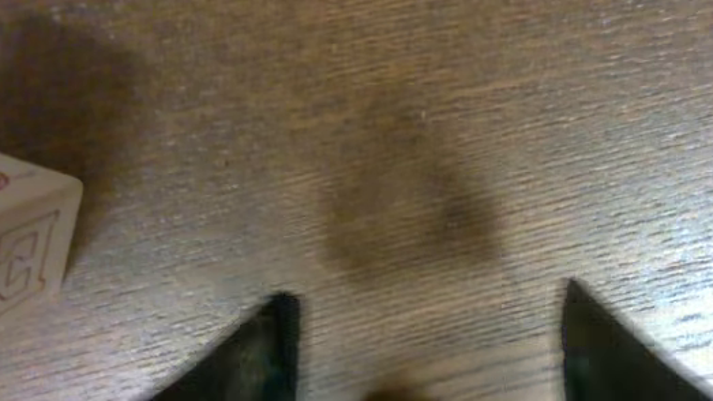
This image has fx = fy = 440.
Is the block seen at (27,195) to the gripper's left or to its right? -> Left, as far as I can tell.
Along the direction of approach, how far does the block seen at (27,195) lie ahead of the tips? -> 6 millimetres from the fingertips.
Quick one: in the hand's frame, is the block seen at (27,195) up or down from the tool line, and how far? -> The gripper should go 26 millimetres up.
